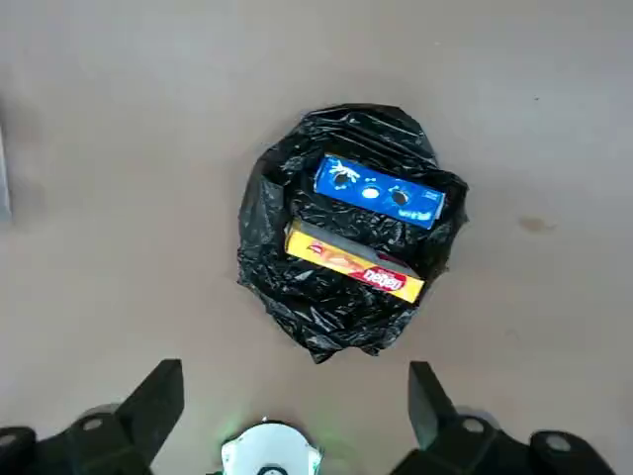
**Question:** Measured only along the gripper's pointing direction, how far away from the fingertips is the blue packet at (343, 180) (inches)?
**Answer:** 14.7

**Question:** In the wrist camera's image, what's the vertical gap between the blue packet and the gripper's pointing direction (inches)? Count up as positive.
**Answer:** 3.4

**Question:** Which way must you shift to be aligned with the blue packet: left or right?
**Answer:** right

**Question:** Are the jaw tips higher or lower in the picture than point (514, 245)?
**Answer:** lower

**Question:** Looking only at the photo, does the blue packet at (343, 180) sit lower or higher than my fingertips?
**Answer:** higher

